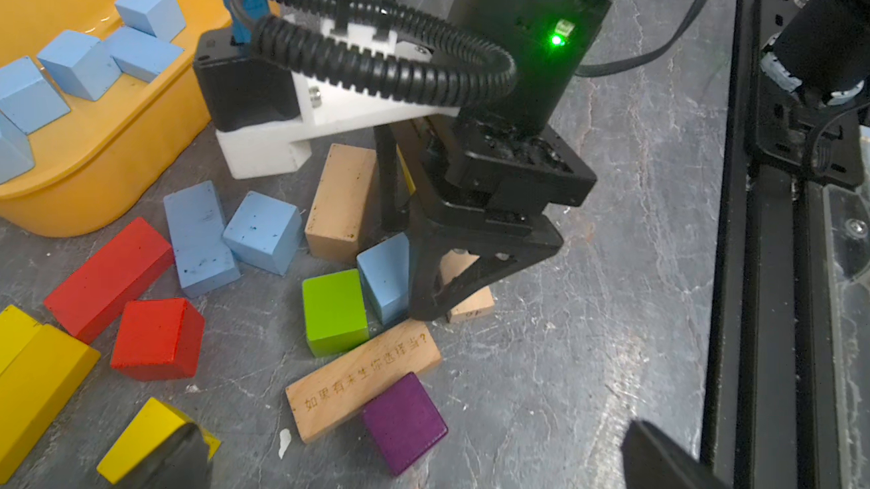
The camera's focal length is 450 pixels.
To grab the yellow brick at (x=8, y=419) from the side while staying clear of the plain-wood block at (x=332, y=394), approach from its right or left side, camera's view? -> Left.
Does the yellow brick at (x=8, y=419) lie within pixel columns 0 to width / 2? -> Yes.
